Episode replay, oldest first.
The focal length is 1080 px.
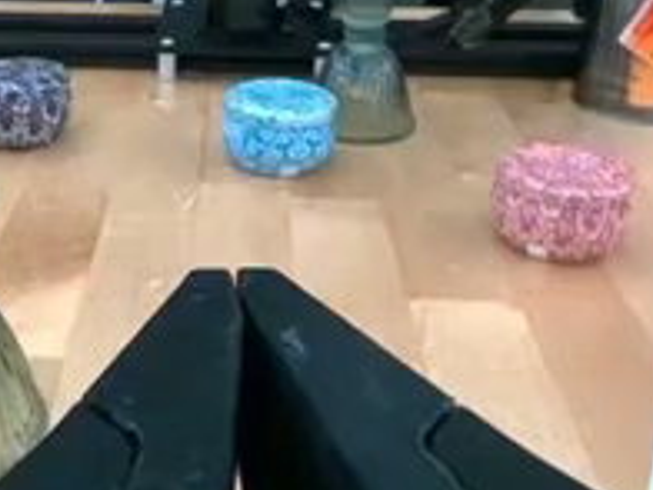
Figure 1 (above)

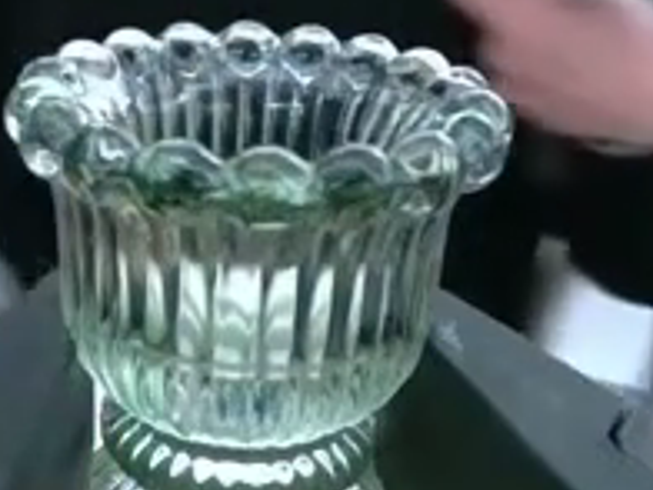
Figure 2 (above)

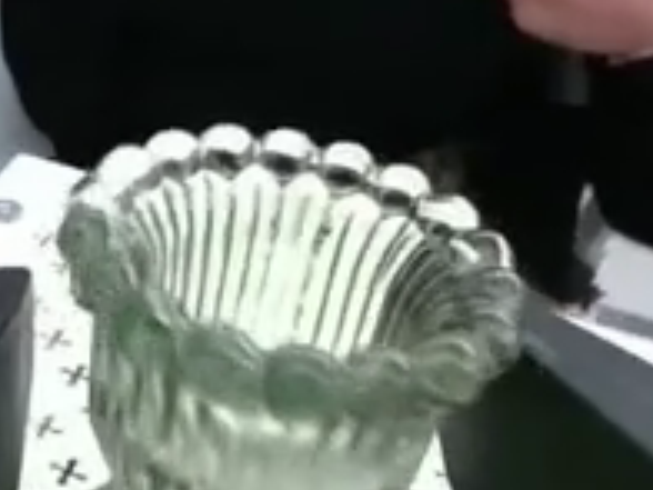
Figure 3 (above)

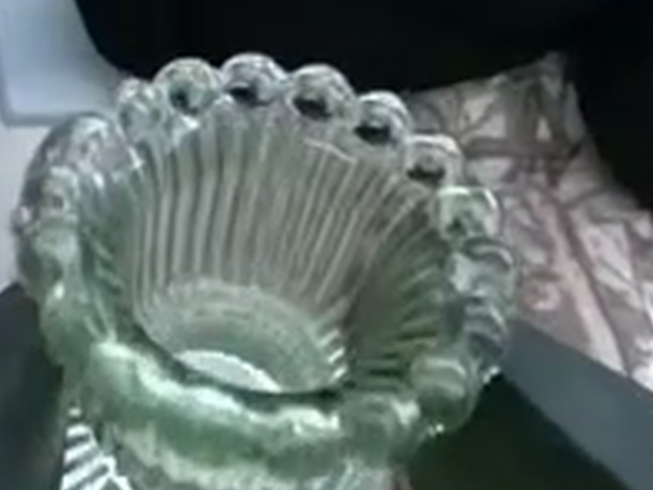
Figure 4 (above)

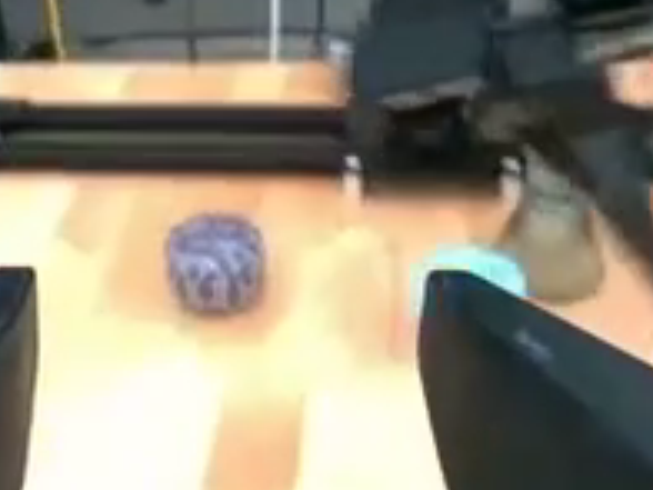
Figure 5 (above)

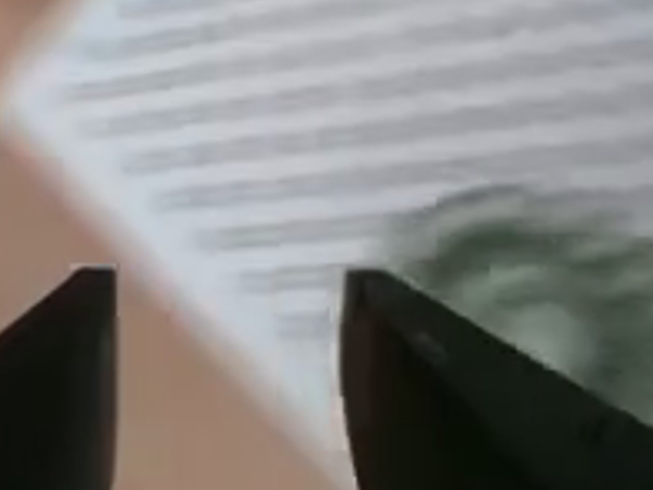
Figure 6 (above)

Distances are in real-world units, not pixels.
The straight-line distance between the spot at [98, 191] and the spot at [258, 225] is 4.8 centimeters.
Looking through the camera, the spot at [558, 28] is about 27.0 centimeters away.
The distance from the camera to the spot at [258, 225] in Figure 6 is 28.1 centimeters.
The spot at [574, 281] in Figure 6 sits 25.3 centimeters from the camera.
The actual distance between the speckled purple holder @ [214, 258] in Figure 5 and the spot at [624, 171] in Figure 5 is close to 35.8 centimeters.
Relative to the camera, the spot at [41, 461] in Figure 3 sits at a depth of 19.7 centimeters.
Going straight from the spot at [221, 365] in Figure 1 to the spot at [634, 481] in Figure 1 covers 34.5 centimeters.
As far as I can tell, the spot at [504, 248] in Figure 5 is 71.9 centimeters from the camera.
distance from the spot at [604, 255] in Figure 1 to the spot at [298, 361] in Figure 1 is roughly 47.3 centimeters
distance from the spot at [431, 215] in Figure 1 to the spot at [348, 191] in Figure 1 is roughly 4.7 centimeters
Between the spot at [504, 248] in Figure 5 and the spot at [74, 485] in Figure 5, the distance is 30.8 centimeters.
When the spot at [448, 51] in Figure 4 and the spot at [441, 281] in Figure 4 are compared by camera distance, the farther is the spot at [448, 51] in Figure 4.
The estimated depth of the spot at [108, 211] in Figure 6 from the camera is 29.2 centimeters.
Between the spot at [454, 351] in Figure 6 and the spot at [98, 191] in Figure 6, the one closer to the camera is the spot at [454, 351] in Figure 6.
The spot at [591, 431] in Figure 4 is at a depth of 7.7 centimeters.
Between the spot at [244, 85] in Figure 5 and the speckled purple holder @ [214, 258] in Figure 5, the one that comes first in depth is the speckled purple holder @ [214, 258] in Figure 5.
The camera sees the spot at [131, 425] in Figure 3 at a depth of 8.9 centimeters.
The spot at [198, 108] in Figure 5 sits 87.7 centimeters from the camera.
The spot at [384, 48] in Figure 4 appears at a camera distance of 65.6 centimeters.
